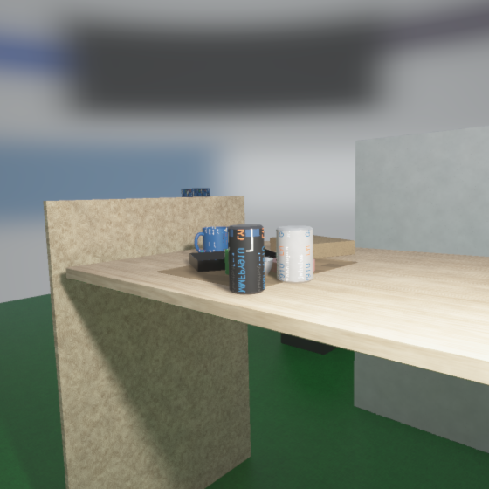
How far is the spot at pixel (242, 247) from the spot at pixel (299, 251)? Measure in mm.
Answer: 141
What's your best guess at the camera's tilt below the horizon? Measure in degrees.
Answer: 7
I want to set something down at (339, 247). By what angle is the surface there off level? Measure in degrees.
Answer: 90
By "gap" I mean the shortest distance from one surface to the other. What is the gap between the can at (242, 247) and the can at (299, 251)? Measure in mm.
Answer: 64
